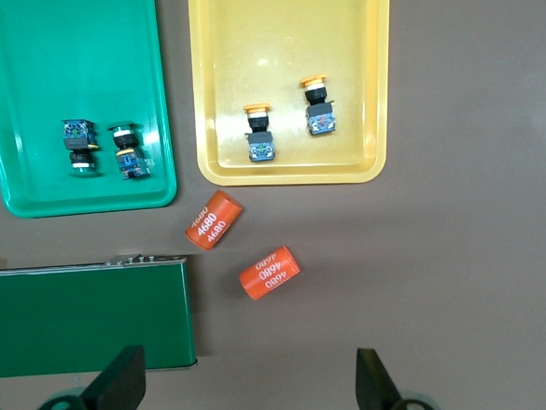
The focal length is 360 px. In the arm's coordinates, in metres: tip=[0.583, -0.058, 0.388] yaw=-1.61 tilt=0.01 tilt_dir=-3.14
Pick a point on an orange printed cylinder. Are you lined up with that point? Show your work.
Orange printed cylinder: at (220, 212)
Where the gripper would land: (268, 232)
Gap right in the image ≈ -0.066 m
Gap up in the image ≈ 0.034 m
Image right, in the arm's axes = (cos(yaw), sin(yaw)) = (cos(-1.61), sin(-1.61)) = (-0.039, -0.999)
Image up, in the arm's axes = (-sin(yaw), cos(yaw)) = (0.999, -0.039)
Move = gap right * image right + gap up * image up = -0.066 * (-0.039, -0.999) + 0.034 * (0.999, -0.039) = (0.037, 0.065) m
Target = tip + move = (0.583, -0.058) + (0.037, 0.065) = (0.620, 0.007) m
Length of the move = sqrt(0.037^2 + 0.065^2) = 0.075 m
Lined up (within 0.02 m)? 0.075 >= 0.02, so no
